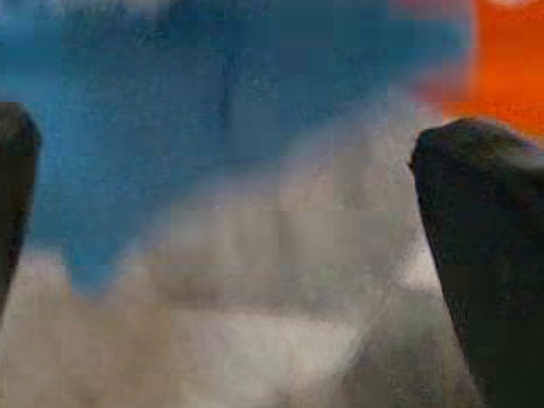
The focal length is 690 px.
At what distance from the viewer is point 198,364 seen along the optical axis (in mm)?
937

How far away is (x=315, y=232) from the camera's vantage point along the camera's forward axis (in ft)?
3.283

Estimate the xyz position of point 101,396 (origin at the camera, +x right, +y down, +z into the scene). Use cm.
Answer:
(-21.5, 24.2, 87.8)

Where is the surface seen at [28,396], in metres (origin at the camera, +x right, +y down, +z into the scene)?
(-0.294, 0.233, 0.830)

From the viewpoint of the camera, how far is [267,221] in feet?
3.135

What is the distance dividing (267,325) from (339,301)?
0.399 ft

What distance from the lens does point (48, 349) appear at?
32.75 inches

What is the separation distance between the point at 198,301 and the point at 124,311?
100mm

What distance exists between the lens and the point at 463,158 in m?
0.089

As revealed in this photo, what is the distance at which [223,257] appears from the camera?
92.9 centimetres

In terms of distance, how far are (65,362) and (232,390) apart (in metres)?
0.240

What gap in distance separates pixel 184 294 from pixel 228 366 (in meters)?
0.125

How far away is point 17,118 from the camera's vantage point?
8.8cm

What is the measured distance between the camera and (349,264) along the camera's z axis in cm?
104.4

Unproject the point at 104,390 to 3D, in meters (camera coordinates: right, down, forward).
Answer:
(-0.211, 0.233, 0.878)

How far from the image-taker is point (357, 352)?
1079 mm
